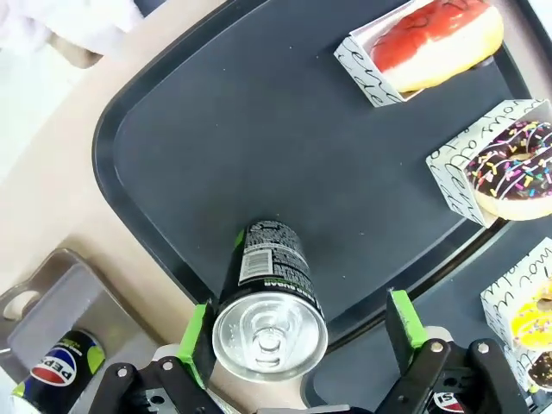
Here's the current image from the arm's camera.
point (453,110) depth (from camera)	21.3 cm
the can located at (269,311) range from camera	12.2 cm
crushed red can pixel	not visible
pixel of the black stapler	not in this picture
